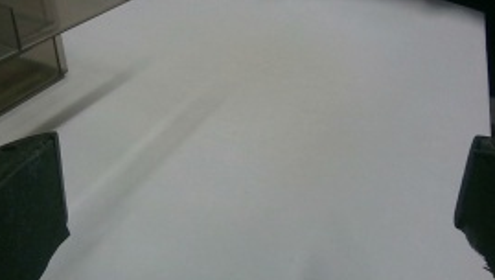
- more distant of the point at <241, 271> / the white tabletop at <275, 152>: the white tabletop at <275, 152>
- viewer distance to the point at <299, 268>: 17.4 cm
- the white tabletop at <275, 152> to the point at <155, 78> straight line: 11.0 cm
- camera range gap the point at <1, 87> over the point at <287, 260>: 4.9 cm
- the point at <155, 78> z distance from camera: 28.5 cm
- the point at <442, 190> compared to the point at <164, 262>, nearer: the point at <164, 262>
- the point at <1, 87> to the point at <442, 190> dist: 25.7 cm
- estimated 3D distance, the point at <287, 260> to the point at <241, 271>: 2.1 cm
